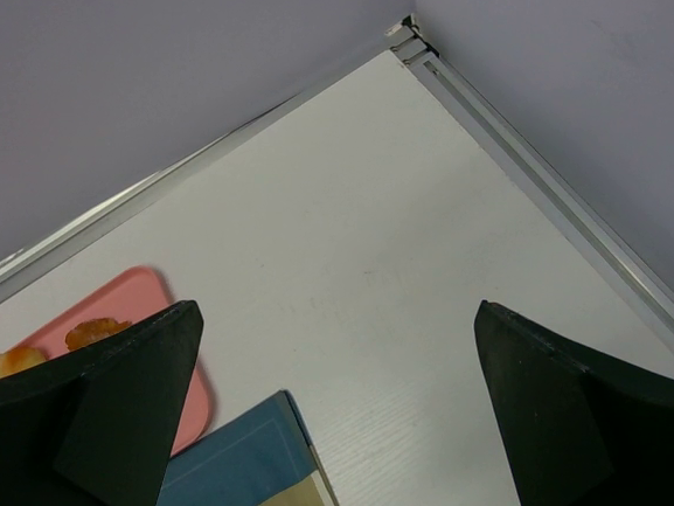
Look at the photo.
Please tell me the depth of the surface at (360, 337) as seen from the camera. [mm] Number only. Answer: 464
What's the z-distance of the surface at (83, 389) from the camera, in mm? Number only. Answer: 84
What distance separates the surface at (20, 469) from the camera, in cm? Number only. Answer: 6.8
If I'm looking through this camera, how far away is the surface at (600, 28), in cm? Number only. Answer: 34.5
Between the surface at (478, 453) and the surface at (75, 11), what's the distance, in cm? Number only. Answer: 53.2
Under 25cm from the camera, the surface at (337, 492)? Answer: no
